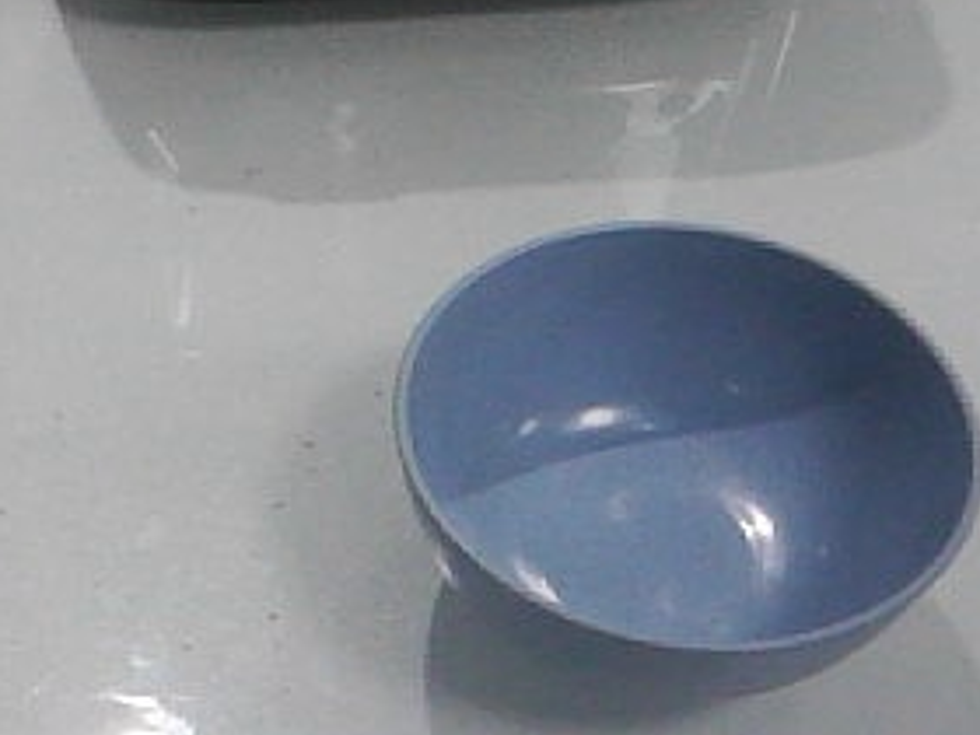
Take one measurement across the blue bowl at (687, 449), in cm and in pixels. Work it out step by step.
True size ≈ 13.4 cm
Edges: (409, 358), (967, 531)
Size in the image = √((967 - 409)² + (531 - 358)²) = 584 px
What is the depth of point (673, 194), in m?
0.53
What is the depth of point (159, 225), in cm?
53.0
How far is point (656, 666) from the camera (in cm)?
37.0
